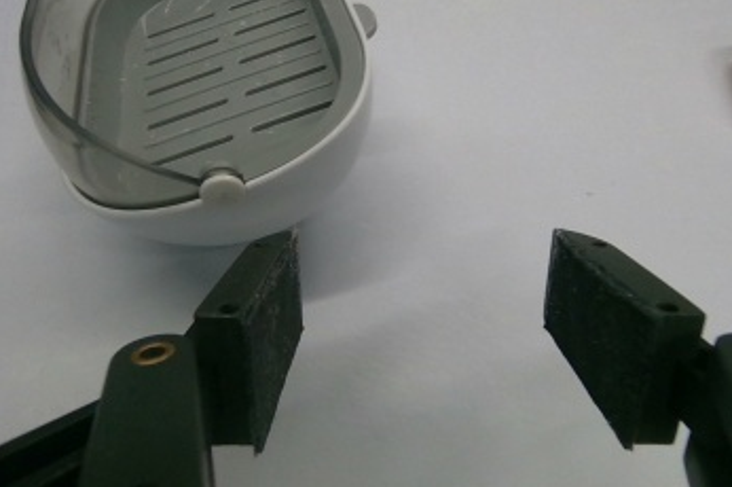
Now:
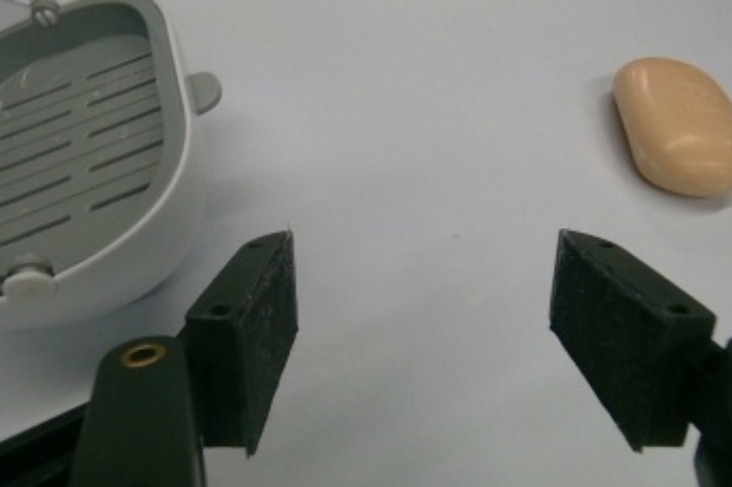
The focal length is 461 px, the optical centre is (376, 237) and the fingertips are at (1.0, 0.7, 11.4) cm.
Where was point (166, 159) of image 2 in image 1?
[347, 78]
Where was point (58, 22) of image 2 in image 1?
out of view
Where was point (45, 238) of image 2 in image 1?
[215, 153]
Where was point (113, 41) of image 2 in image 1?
out of view
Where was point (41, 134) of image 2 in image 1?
[190, 60]
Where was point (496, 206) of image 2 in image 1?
[625, 171]
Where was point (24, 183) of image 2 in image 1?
[179, 104]
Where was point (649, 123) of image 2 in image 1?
out of view
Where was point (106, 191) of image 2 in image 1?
[267, 114]
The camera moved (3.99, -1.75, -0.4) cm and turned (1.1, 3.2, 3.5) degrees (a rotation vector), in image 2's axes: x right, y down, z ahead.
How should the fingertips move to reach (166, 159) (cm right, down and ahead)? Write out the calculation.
In image 1: (347, 78)
Lens distortion: small
Without the rotation = (347, 78) rotated by (-1.1, -3.2, -3.5) degrees = (312, 90)
Disparity in x = 312 - 166 = 146 px
Pixels from centre = 312 - 376 = -64 px
Depth = (focal length * move right - pixels from centre * move ahead) / disparity = (461 * 3.99 - (-64) * (-0.4)) / 146 = (1839.39 - 25.6) / 146 = 1813.79 / 146 = 12.4 cm
Right of the camera = (x - centre x) * depth / focal length = (166 - 376) * 12.4 / 461 = -5.6 cm
Down from the camera = (y - centre y) * depth / focal length = (159 - 237) * 12.4 / 461 = -2.1 cm
From the fingertips = (right, down, depth) - fingertips = (-5.6, -2.1, 12.4) - (1.0, 0.7, 11.4) = (-6.6, -2.8, 1.0) cm
Between the fingers? no
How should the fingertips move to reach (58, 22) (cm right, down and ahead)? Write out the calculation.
In image 1: out of view, so can't triangulate
Estimated depth ~ 17.3 cm
Right of the camera ~ -12.1 cm
Down from the camera ~ -8.2 cm
From the fingertips = (right, down, depth) - fingertips = (-12.1, -8.2, 17.3) - (1.0, 0.7, 11.4) = (-13.1, -8.9, 5.9) cm
Between the fingers? no
